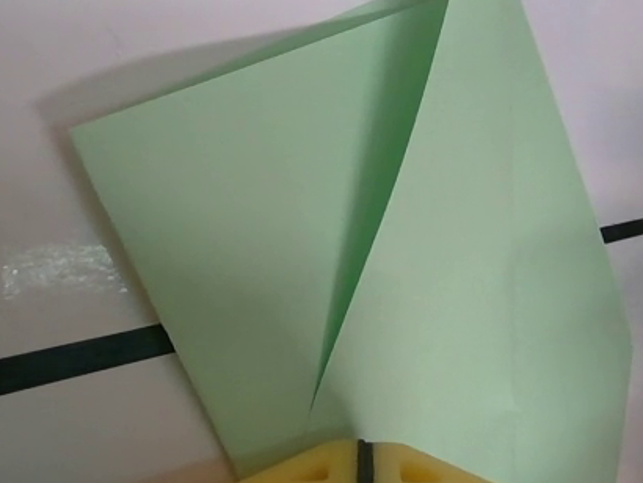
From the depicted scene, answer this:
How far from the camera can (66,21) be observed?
0.07 metres

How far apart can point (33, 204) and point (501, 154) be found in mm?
81

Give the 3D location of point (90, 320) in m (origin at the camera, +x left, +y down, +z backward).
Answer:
(0.027, 0.009, -0.075)

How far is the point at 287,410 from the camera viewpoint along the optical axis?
3.52 inches

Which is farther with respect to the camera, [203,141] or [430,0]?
[430,0]

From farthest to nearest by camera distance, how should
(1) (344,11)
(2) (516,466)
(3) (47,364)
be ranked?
(2) (516,466) > (1) (344,11) > (3) (47,364)

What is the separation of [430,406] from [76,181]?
0.07m

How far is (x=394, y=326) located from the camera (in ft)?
0.33

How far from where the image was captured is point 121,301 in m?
0.08

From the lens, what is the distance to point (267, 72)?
0.09m

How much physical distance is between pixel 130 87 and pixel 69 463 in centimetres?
4.6

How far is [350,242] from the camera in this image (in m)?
0.10

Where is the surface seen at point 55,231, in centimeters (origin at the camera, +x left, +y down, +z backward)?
(3.0, -0.1, -7.3)

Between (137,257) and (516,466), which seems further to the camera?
(516,466)

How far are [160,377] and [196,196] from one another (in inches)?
0.93

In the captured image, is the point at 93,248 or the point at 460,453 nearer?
the point at 93,248

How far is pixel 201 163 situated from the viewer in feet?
0.27

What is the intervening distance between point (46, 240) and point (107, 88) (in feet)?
0.06

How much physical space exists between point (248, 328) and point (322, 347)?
12mm

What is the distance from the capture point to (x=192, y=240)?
3.24 inches

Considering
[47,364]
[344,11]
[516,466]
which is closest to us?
[47,364]

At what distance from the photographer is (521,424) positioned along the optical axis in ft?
0.39

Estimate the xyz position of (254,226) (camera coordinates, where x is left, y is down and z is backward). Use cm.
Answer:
(0.9, -0.2, -8.8)
